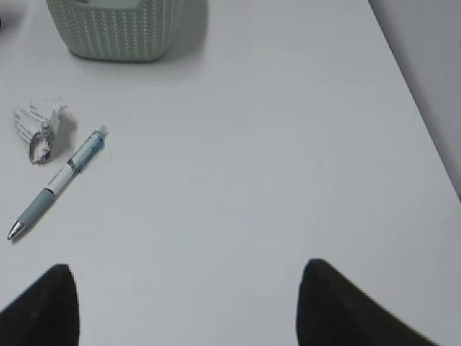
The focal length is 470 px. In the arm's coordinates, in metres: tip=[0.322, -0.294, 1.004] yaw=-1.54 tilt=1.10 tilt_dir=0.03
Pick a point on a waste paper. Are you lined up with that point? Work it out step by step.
Waste paper: pixel (39, 129)
Going straight down, the gripper lands: below the image
Gap right in the image ≈ -0.132 m
Gap up in the image ≈ 0.266 m
Image right, in the arm's axes = (cos(yaw), sin(yaw)) = (cos(-1.54), sin(-1.54)) = (0.031, -1.000)
Image up, in the arm's axes = (-sin(yaw), cos(yaw)) = (1.000, 0.031)
Move = gap right · image right + gap up · image up = -0.132 · (0.031, -1.000) + 0.266 · (1.000, 0.031) = (0.262, 0.140) m
New position = tip + move = (0.322, -0.294) + (0.262, 0.140) = (0.584, -0.154) m
Length of the move = √(0.262² + 0.140²) = 0.297 m
Lined up (within 0.02 m)? 0.297 ≥ 0.02, so no
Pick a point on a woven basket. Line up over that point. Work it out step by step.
Woven basket: pixel (117, 22)
Going straight down, the gripper lands: below the image
Gap right in the image ≈ -0.069 m
Gap up in the image ≈ 0.394 m
Image right, in the arm's axes = (cos(yaw), sin(yaw)) = (cos(-1.54), sin(-1.54)) = (0.031, -1.000)
Image up, in the arm's axes = (-sin(yaw), cos(yaw)) = (1.000, 0.031)
Move = gap right · image right + gap up · image up = -0.069 · (0.031, -1.000) + 0.394 · (1.000, 0.031) = (0.392, 0.081) m
New position = tip + move = (0.322, -0.294) + (0.392, 0.081) = (0.714, -0.213) m
Length of the move = √(0.392² + 0.081²) = 0.400 m
Lined up before the move (within 0.02 m)? 0.400 ≥ 0.02, so no
